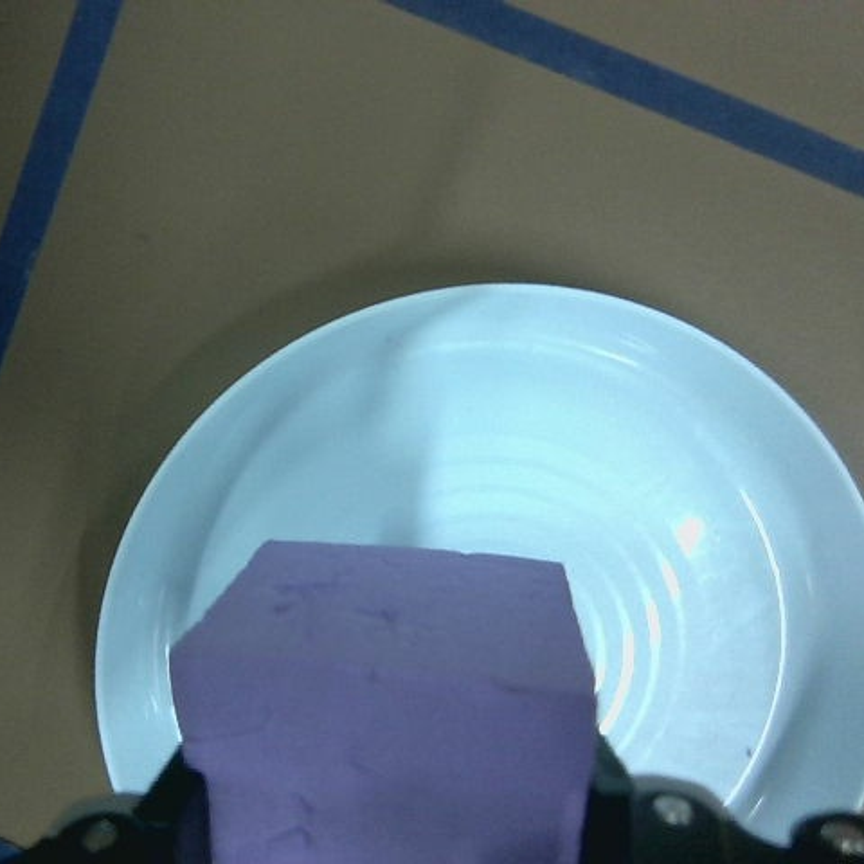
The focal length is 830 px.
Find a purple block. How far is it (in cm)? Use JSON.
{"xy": [389, 702], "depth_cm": 11.5}
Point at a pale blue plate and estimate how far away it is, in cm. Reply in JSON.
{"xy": [603, 506], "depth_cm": 21.0}
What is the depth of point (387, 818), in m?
0.120
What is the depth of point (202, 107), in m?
0.200
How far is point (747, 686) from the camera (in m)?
0.215
